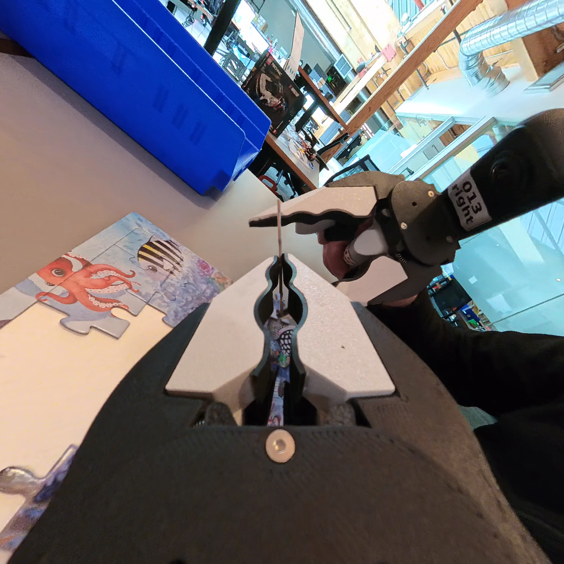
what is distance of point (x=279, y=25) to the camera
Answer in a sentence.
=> From the viewpoint of this photo, point (x=279, y=25) is 444.7 centimeters away.
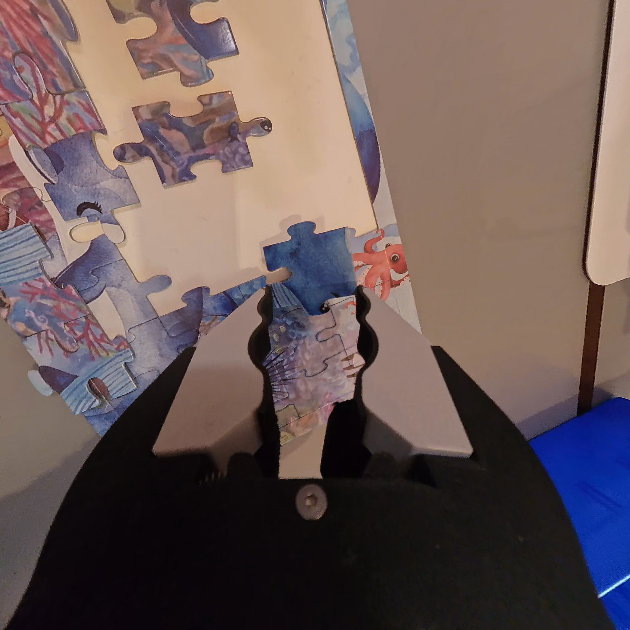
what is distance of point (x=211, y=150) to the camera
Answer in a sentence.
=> From the viewpoint of this photo, point (x=211, y=150) is 13.8 centimeters away.
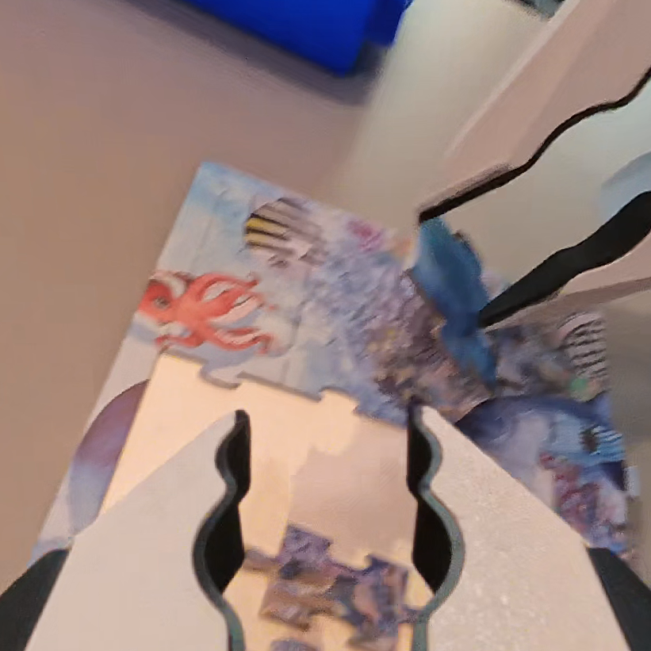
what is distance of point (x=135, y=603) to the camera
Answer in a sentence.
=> From the viewpoint of this photo, point (x=135, y=603) is 7.7 centimeters away.
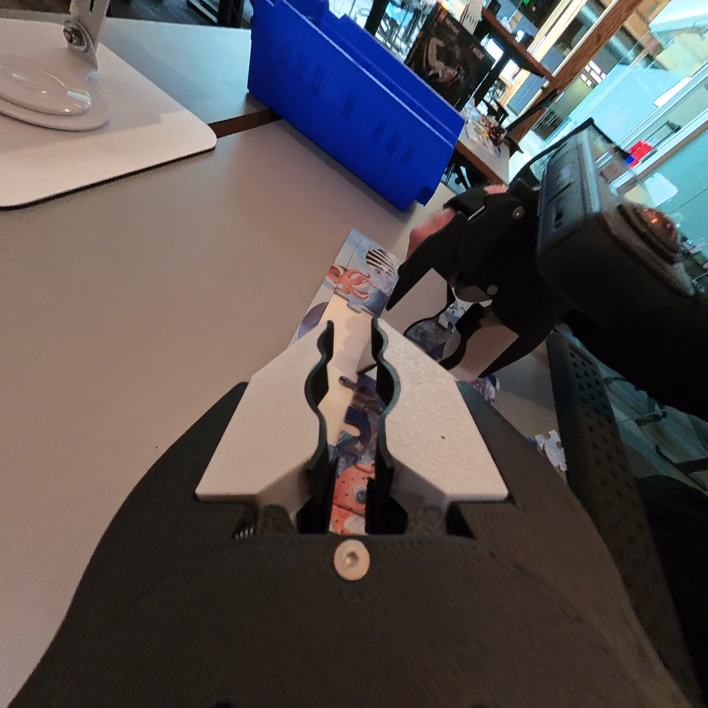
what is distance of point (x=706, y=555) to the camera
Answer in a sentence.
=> From the viewpoint of this photo, point (x=706, y=555) is 27.8 centimeters away.
